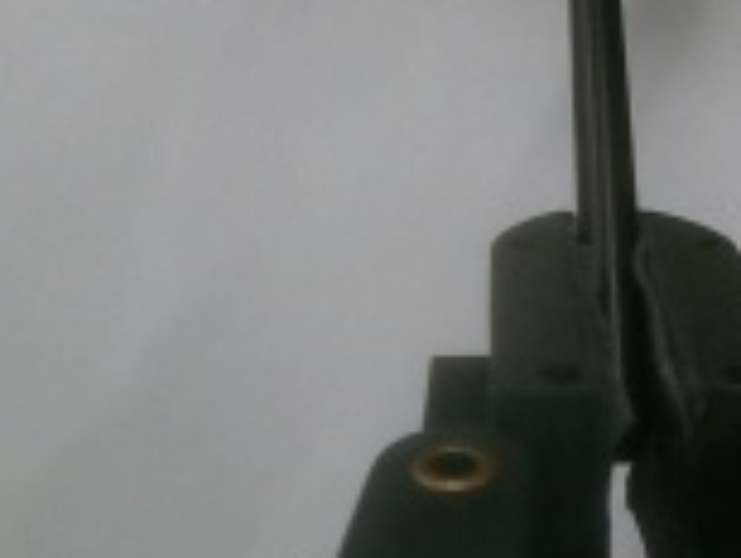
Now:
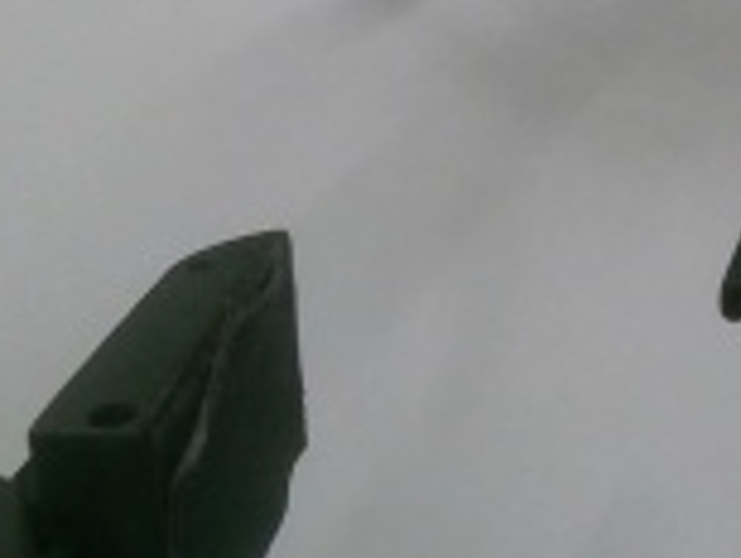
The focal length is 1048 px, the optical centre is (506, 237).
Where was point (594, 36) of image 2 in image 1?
out of view
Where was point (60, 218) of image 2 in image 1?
out of view
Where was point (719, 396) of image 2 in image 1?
hidden
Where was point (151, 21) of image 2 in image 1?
out of view
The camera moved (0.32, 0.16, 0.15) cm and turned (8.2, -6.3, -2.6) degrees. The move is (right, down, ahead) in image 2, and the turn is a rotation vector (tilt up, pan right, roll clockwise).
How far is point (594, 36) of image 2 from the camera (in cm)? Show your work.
Same point in image 1: out of view, so can't triangulate
Depth by eye ≈ 35.0 cm
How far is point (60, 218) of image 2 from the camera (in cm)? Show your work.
Same point in image 1: out of view, so can't triangulate
Depth by eye ≈ 25.9 cm
